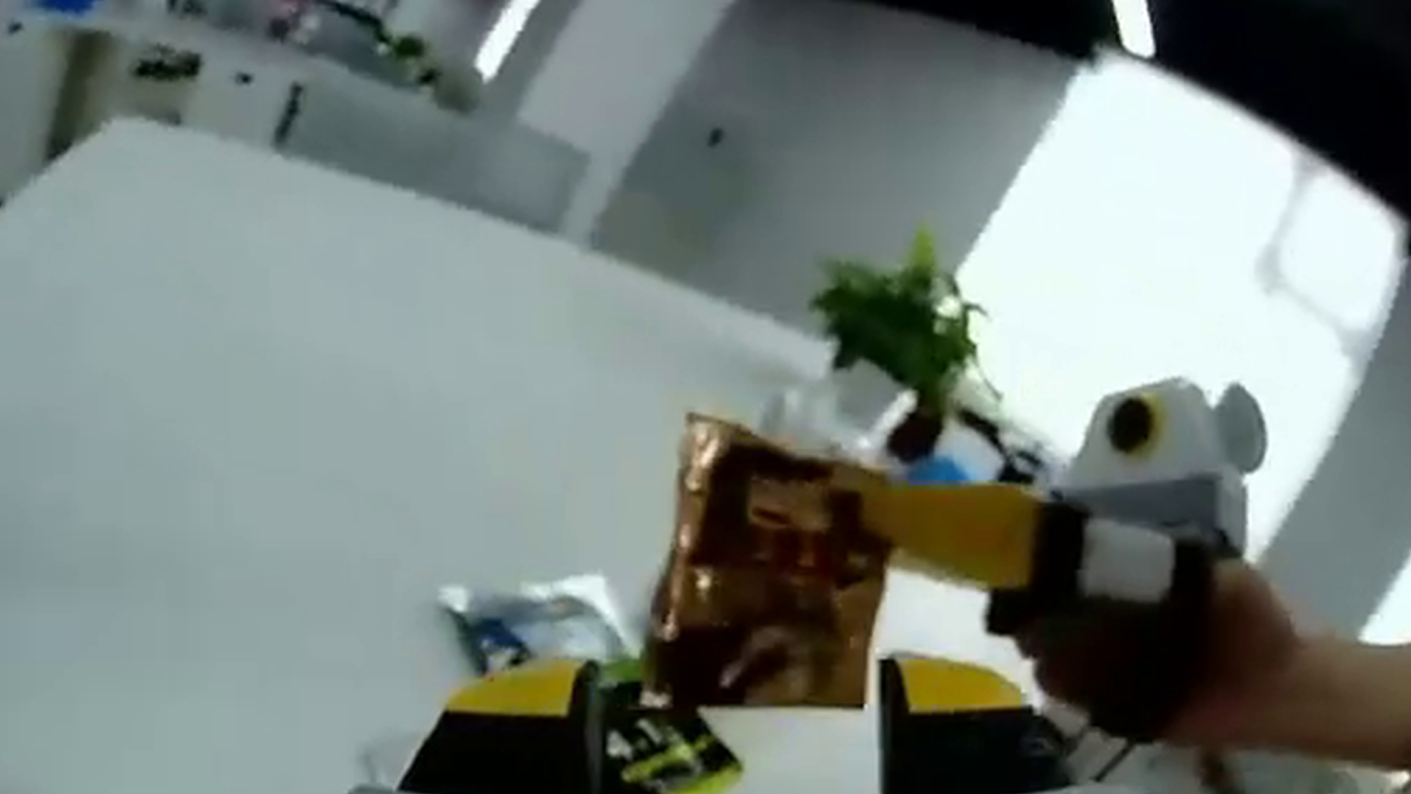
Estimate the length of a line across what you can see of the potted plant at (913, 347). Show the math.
Physical size ~ 32.3 cm
Edges: (857, 262), (949, 402)
Size in pixels = sqrt((949 - 857)**2 + (402 - 262)**2) = 168 px
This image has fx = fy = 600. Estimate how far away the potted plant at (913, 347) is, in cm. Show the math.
Distance = focal length * physical size / size in pixels = 600 * 32.3 / 168 = 115.4 cm
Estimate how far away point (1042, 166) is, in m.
2.145
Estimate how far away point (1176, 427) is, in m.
0.177
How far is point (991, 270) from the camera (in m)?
2.276
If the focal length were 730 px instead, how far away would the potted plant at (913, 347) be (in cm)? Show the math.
Distance = focal length * physical size / size in pixels = 730 * 32.3 / 168 = 140.4 cm
